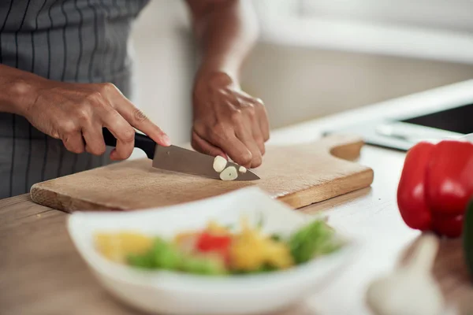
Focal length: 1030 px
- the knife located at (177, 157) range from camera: 5 feet
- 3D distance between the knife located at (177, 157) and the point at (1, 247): 1 foot
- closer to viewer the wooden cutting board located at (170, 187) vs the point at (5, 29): The wooden cutting board located at (170, 187)
